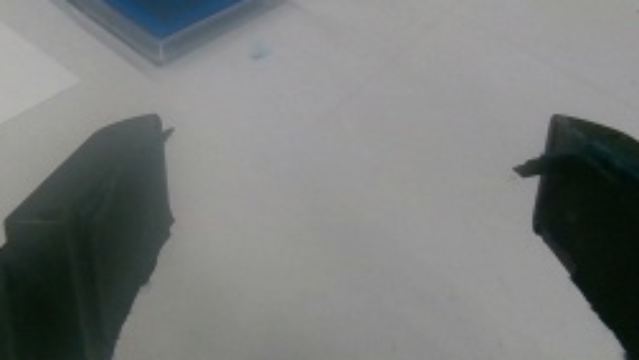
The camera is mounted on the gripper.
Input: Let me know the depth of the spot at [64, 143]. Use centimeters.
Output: 19.4 centimeters from the camera.
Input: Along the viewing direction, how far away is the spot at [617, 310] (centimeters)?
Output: 8.2 centimeters.
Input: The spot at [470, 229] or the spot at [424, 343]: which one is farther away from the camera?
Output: The farther one is the spot at [470, 229].
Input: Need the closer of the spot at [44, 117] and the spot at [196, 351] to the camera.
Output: Pretty sure it's the spot at [196, 351].
